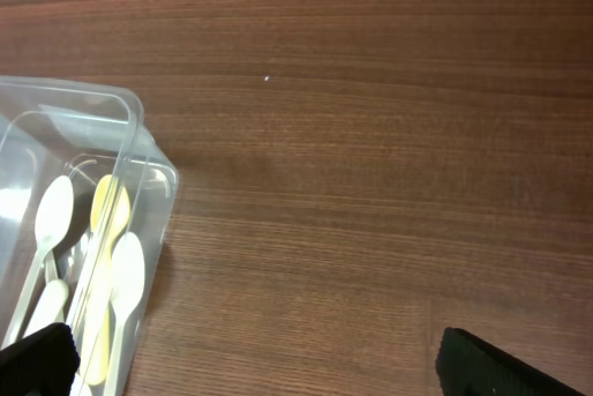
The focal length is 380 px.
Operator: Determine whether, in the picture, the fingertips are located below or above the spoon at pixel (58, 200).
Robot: The fingertips appear below the spoon at pixel (58, 200) in the picture.
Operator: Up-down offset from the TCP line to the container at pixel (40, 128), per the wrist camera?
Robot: Looks like 0.004m up.
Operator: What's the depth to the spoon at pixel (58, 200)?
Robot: That's 0.305m.
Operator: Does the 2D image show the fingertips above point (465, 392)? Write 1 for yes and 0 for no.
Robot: 1.
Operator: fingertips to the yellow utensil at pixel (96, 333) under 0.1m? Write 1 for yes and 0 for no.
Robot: 0
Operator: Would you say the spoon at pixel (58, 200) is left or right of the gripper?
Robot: Left, as far as I can tell.
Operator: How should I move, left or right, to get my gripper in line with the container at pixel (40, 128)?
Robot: That's left.
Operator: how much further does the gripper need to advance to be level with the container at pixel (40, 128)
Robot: Around 0.222m forward.
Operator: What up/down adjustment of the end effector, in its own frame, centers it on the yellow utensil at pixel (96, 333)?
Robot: Move the gripper 0.128m down.
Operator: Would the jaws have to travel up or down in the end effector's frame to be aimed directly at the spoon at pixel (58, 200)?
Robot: Move down.
